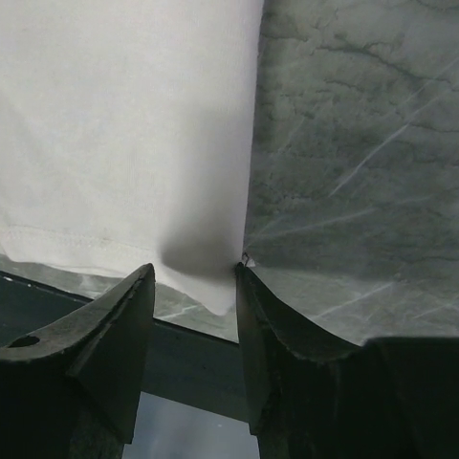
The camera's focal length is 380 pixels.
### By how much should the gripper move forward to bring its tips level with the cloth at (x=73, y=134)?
0.8 in

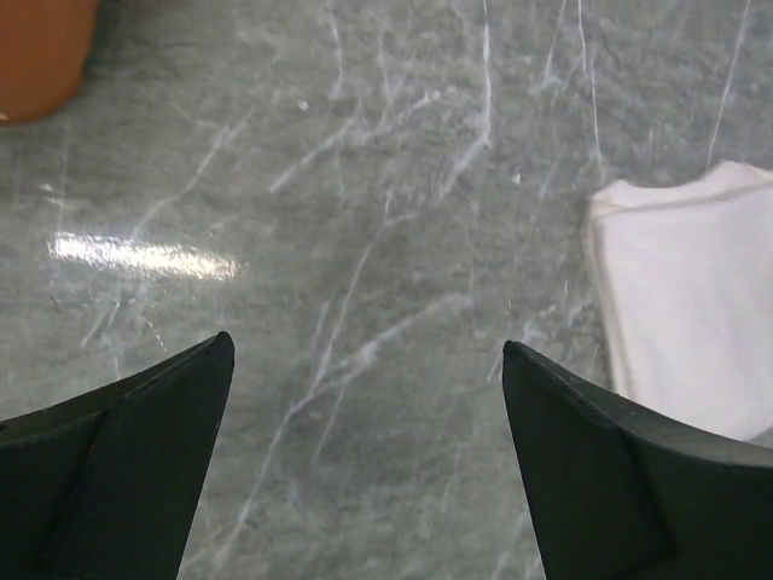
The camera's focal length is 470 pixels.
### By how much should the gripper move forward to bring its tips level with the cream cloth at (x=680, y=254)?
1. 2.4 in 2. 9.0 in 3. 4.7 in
2.

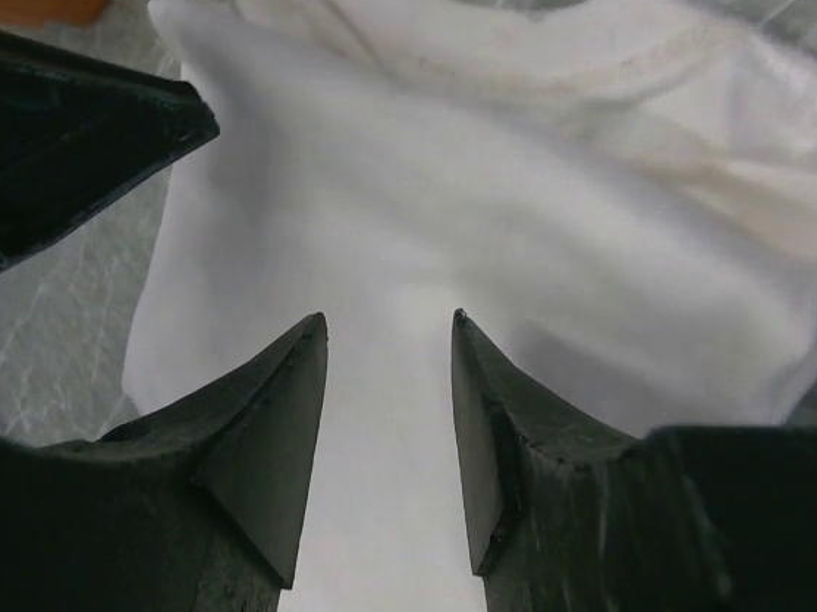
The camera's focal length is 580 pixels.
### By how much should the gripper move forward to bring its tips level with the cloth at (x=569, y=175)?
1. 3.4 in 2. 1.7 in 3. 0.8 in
2.

